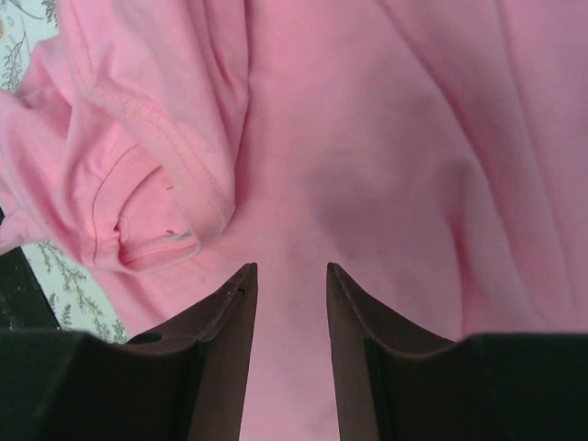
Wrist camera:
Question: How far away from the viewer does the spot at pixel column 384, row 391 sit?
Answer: 5.5 centimeters

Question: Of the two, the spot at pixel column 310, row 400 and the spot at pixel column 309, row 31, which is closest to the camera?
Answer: the spot at pixel column 309, row 31

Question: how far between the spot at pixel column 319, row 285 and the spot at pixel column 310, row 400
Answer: 7.7 centimeters

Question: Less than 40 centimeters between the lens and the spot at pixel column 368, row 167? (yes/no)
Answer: yes

